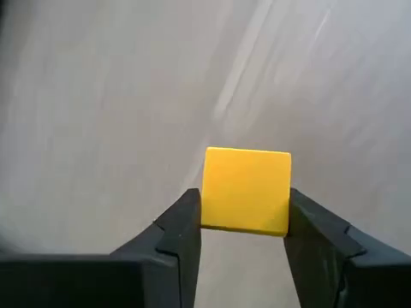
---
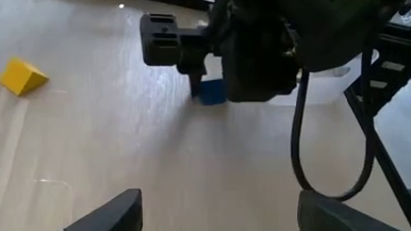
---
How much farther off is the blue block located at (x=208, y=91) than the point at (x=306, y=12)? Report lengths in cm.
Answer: 17.6 centimeters
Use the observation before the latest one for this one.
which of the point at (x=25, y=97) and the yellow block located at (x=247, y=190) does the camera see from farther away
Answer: the point at (x=25, y=97)
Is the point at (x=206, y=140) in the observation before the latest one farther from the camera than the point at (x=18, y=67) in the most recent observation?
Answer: no
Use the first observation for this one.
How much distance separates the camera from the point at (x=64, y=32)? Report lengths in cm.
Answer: 20.0 centimeters
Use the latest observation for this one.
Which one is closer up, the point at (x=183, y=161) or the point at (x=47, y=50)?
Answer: the point at (x=183, y=161)
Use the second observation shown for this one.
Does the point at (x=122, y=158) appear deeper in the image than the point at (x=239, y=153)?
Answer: no
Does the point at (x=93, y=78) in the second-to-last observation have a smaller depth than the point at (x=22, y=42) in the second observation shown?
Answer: yes
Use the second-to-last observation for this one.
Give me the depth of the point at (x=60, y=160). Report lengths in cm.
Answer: 21.9 centimeters
